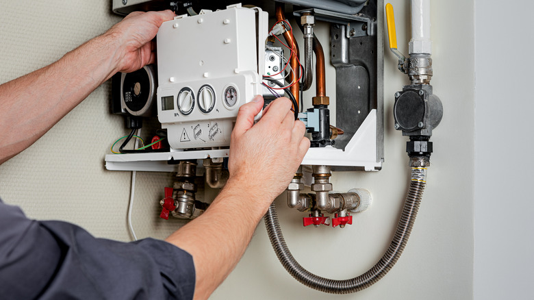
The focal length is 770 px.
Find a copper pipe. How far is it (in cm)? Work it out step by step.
Position in the image: (293, 58)
Edges: (279, 2), (297, 109)
Size in pixels = √((297 - 279)² + (109 - 2)²) = 109 px
Real size ≈ 15.5 cm
Depth = focal length · real size / size in pixels = 770 · 15.5 / 109 = 109.5 cm
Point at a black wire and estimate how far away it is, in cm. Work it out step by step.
Position in the image: (288, 93)
Edges: (266, 77), (298, 118)
Size in pixels = √((298 - 266)² + (118 - 77)²) = 52 px
Real size ≈ 7.2 cm
Depth = focal length · real size / size in pixels = 770 · 7.2 / 52 = 106.6 cm
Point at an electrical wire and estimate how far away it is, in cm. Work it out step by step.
Position in the image: (131, 205)
Edges: (133, 170), (133, 239)
Size in pixels = 239 - 170 = 69 px
Real size ≈ 11.1 cm
Depth = focal length · real size / size in pixels = 770 · 11.1 / 69 = 123.9 cm
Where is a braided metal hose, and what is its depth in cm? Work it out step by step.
Position in the image: (372, 271)
Edges: (289, 272), (416, 214)
Size in pixels = √((416 - 289)² + (272 - 214)²) = 140 px
Real size ≈ 19.9 cm
Depth = focal length · real size / size in pixels = 770 · 19.9 / 140 = 109.4 cm
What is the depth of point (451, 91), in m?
1.070
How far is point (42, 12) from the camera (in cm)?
114.3
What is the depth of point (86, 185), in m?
1.195
